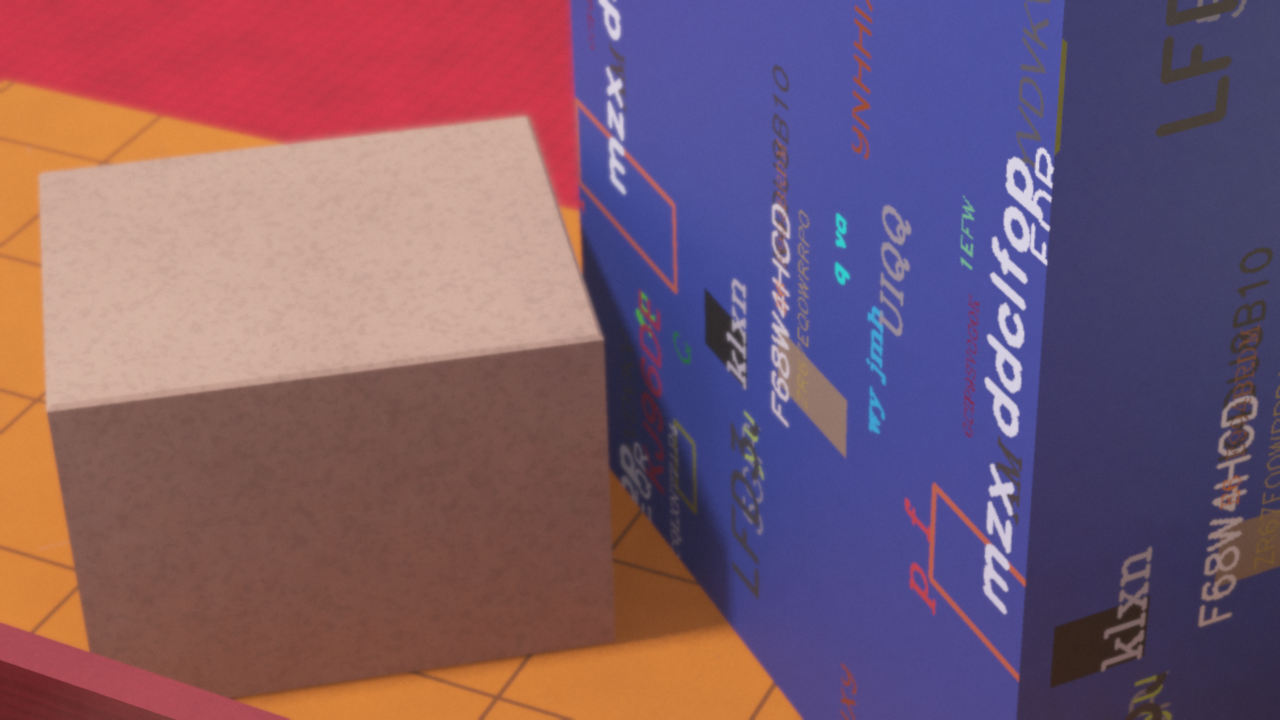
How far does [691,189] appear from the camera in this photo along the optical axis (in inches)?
18.57

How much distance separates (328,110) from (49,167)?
63.90 inches

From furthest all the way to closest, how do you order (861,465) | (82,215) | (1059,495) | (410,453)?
(82,215), (410,453), (861,465), (1059,495)

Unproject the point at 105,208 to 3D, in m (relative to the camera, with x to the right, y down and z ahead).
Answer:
(-0.098, -0.028, 0.508)

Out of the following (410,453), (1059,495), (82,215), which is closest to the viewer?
(1059,495)

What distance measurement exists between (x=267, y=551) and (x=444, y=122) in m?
1.783

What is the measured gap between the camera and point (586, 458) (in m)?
0.482

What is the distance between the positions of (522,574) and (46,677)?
18.4cm

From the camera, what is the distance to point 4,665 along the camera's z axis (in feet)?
1.046

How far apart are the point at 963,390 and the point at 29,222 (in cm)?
30.6

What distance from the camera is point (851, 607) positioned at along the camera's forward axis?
45.4 cm

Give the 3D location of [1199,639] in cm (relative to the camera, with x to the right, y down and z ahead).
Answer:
(8.4, 4.2, 41.6)

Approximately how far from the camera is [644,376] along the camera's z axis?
0.518 meters

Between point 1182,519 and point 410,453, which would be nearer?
point 1182,519

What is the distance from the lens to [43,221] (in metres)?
0.505

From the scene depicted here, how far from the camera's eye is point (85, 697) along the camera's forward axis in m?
0.315

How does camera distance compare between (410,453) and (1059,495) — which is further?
(410,453)

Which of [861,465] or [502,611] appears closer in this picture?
[861,465]

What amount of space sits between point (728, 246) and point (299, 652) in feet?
0.354

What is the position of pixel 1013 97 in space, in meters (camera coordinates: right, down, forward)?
(0.048, -0.034, 0.360)

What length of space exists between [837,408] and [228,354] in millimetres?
105

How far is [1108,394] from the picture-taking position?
0.381m

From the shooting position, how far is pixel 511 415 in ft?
1.556
